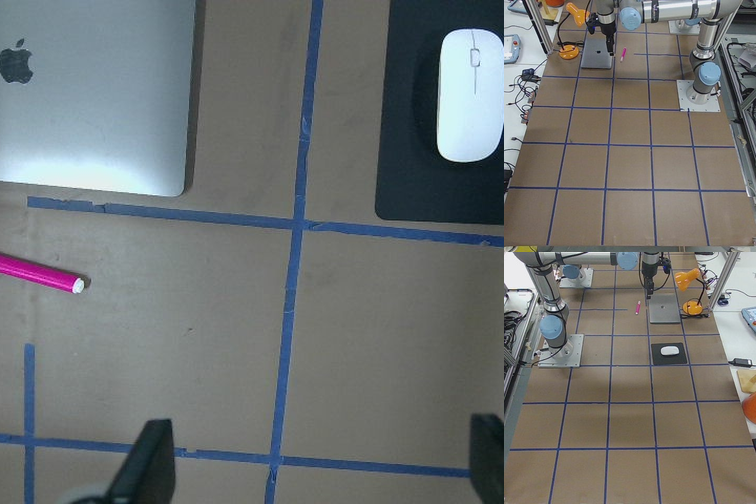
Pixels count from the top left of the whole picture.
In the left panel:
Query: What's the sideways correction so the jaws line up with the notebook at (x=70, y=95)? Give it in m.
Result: Best guess: 0.200m left.
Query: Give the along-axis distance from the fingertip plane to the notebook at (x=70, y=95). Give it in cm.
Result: Approx. 29.1cm.
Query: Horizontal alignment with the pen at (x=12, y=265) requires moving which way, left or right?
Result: From what I can see, left.
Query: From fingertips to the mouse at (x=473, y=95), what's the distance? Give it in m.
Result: Close to 0.355m.
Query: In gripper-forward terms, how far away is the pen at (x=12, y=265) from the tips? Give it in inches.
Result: The pen at (x=12, y=265) is 11.5in ahead.
